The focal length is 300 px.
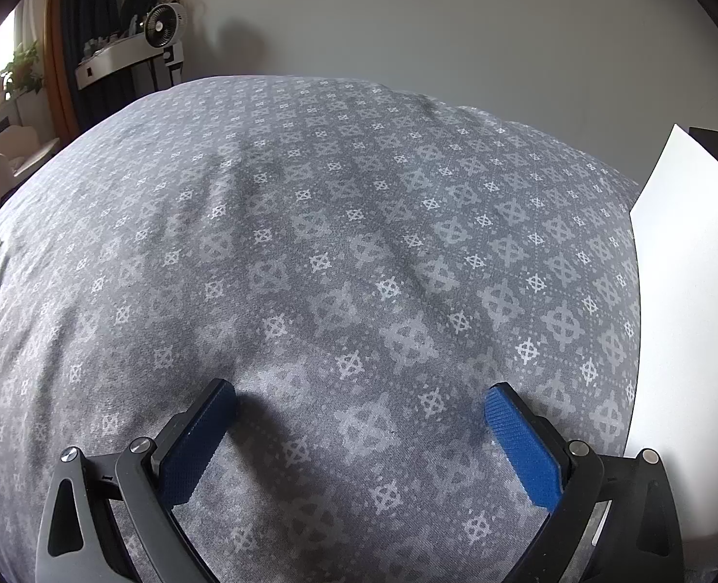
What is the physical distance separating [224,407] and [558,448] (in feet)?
0.367

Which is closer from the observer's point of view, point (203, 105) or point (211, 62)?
point (203, 105)

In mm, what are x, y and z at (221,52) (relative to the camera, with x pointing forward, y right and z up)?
(964, -635, 1112)

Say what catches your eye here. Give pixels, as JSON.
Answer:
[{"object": "white box wall", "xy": [686, 336]}]

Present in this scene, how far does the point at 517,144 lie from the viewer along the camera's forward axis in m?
0.249

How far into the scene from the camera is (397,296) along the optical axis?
0.133 meters

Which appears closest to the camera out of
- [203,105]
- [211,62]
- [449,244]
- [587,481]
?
[587,481]

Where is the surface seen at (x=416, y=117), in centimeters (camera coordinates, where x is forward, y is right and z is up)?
(26.2, 5.7, 17.3)

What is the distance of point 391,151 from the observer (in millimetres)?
213

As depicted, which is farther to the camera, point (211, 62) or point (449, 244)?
point (211, 62)

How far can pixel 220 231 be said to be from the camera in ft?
0.508

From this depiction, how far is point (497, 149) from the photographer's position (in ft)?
0.767

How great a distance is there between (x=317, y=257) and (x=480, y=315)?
0.082m

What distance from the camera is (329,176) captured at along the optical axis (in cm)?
18.8

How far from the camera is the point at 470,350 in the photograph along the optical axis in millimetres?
119

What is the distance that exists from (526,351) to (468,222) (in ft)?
0.274

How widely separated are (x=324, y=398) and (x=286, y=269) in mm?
64

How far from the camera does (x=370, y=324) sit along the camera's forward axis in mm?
124
